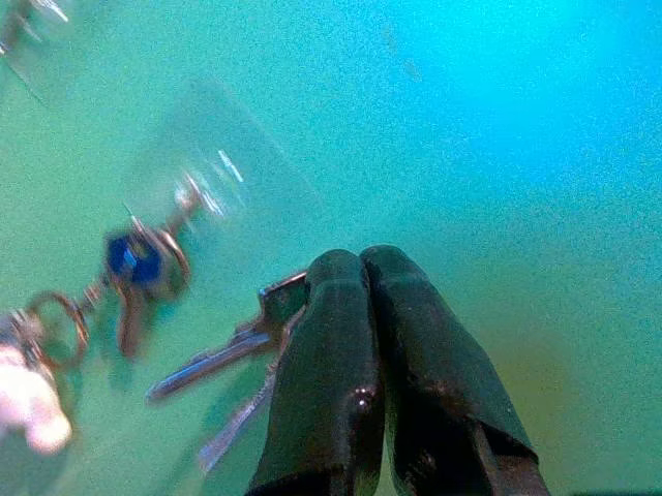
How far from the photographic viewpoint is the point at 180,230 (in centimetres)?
12.5

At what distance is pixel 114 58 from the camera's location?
0.13m

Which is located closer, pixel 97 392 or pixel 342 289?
pixel 342 289

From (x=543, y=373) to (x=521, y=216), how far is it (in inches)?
1.42

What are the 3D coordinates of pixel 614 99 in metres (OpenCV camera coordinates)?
(0.059, -0.029, 0.086)

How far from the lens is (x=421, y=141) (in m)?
0.10

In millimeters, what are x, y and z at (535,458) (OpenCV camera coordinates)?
(30, 32, 61)

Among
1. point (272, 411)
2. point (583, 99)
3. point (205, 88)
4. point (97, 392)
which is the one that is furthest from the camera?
point (97, 392)

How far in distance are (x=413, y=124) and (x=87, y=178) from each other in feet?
0.35

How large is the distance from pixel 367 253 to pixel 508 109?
0.05 meters

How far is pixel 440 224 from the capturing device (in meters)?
0.10

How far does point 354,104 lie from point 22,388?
0.476 feet

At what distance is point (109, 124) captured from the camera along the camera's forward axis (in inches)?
5.19

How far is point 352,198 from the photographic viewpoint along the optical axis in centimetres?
10.8

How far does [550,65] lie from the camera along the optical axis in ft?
0.29

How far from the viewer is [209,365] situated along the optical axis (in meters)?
0.12

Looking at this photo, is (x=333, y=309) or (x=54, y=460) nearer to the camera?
(x=333, y=309)

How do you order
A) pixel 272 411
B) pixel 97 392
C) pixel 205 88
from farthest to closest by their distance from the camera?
pixel 97 392, pixel 205 88, pixel 272 411

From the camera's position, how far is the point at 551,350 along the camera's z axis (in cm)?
9.4

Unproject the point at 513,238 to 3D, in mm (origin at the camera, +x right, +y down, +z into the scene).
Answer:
(41, -1, 94)

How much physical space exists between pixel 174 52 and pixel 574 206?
0.373ft

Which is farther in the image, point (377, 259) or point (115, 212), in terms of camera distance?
point (115, 212)

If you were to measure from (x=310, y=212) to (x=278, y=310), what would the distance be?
2.9 cm
